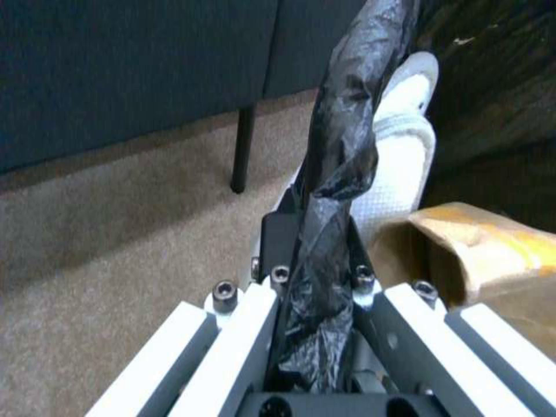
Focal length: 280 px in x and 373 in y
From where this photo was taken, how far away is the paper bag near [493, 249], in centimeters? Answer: 12.5 cm.
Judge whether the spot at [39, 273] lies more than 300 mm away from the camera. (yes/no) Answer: Yes.
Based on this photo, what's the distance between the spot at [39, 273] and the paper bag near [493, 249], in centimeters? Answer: 50.8 cm.
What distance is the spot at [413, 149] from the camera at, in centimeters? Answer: 14.1 cm.
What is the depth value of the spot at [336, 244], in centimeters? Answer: 9.6 cm.
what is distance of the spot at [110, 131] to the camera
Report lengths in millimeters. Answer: 277 mm.
